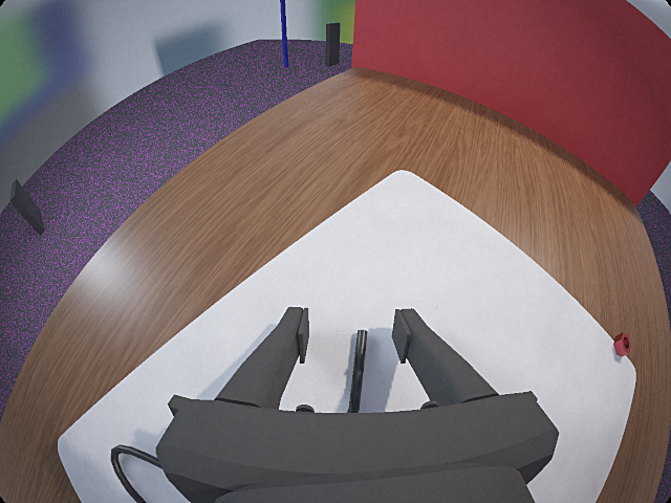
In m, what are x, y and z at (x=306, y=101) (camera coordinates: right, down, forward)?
(-0.040, -0.210, 0.317)

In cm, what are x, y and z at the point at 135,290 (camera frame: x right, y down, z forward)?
(-15.0, 3.0, 15.2)

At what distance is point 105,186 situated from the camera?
1.310m

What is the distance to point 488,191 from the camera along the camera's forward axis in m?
0.221

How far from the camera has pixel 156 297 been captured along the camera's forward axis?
0.151 meters

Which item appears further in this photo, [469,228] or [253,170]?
[253,170]

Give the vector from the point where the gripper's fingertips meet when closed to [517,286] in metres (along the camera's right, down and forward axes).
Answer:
(0.128, -0.013, 0.022)

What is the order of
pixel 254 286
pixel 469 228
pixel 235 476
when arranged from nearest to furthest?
pixel 235 476
pixel 254 286
pixel 469 228

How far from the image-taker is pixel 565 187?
9.63 inches

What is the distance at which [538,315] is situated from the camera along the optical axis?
146 millimetres

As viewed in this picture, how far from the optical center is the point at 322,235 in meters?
0.182

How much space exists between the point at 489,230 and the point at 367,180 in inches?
4.48

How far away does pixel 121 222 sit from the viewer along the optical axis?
3.646ft

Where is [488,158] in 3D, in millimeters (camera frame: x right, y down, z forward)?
(181, -110, 256)

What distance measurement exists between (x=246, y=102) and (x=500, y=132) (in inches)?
85.98

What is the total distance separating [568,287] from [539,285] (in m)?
0.043

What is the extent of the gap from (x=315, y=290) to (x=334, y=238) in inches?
1.66

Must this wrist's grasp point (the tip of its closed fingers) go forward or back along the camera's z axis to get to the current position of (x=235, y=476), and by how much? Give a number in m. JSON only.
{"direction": "back", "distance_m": 0.103}

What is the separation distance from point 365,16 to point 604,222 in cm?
52.1

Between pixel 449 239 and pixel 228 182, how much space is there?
19.4cm

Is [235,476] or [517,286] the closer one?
[235,476]

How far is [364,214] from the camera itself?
0.194 meters

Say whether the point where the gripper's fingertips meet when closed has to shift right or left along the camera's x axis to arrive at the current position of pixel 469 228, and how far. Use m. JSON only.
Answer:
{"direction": "right", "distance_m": 0.099}

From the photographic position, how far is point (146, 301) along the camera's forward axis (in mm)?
148

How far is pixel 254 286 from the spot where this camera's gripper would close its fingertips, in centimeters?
6.6

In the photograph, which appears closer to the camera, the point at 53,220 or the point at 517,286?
the point at 517,286

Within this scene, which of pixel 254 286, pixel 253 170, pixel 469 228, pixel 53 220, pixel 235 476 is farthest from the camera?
pixel 53 220
